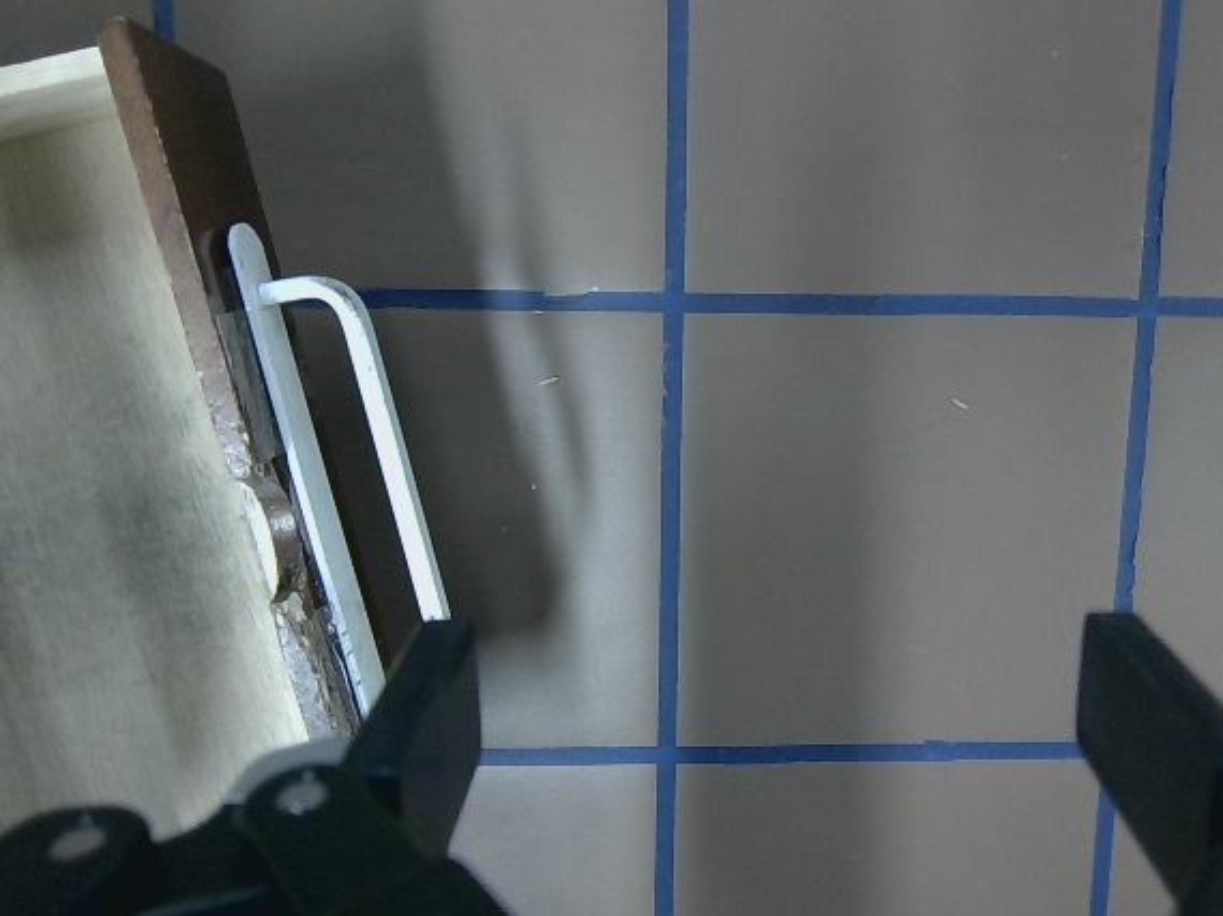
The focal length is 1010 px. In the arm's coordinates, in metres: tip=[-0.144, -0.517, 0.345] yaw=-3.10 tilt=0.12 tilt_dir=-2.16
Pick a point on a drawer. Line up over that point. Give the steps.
Drawer: at (108, 530)
Spot straight below the gripper: (696, 402)
Offset right in the image ≈ -0.229 m
Offset up in the image ≈ -0.032 m
Image right, in the arm's axes = (cos(yaw), sin(yaw)) = (cos(-3.10), sin(-3.10)) = (-0.999, -0.042)
Image up, in the arm's axes = (-sin(yaw), cos(yaw)) = (0.042, -0.999)
Move = offset right * image right + offset up * image up = -0.229 * (-0.999, -0.042) + (-0.032) * (0.042, -0.999) = (0.227, 0.042) m
New position = tip + move = (-0.144, -0.517) + (0.227, 0.042) = (0.083, -0.475) m
Length of the move = sqrt(0.227^2 + 0.042^2) = 0.231 m
Lined up before moving (within 0.02 m)? 0.231 >= 0.02, so no
